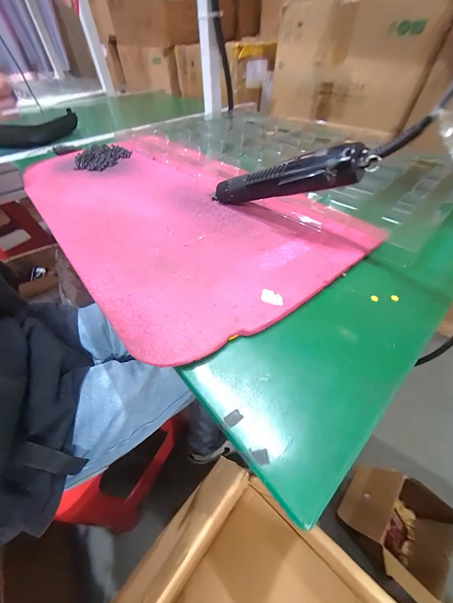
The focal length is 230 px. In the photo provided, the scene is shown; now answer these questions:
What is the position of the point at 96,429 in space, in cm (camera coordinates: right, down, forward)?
(-19.2, 18.9, 33.3)

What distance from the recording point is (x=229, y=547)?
465mm

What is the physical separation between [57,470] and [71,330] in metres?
0.204

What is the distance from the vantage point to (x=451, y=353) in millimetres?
1055

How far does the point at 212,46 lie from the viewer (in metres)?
0.644

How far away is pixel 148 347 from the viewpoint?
195 mm

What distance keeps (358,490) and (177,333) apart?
0.843 metres

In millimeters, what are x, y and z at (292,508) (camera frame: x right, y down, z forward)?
(38, 120, 131)

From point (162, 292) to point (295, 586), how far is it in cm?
61.2

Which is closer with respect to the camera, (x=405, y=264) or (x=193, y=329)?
(x=193, y=329)

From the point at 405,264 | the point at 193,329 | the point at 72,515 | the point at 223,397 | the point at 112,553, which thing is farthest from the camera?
the point at 112,553

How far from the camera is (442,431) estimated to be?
81.3 centimetres

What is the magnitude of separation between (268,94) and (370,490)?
157.8 centimetres

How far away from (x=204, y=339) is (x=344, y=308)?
0.473 ft

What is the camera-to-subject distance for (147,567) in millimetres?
398

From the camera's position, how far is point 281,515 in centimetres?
48.8

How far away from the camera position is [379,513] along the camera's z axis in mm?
593

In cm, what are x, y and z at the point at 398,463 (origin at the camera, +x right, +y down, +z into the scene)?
(60.5, 57.1, 79.3)

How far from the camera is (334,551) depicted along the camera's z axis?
28.7cm

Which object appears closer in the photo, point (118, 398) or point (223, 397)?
point (223, 397)

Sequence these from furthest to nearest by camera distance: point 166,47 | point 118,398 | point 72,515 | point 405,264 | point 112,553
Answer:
point 166,47, point 112,553, point 72,515, point 118,398, point 405,264

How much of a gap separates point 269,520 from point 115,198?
0.709 meters

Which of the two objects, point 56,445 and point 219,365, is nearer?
point 219,365
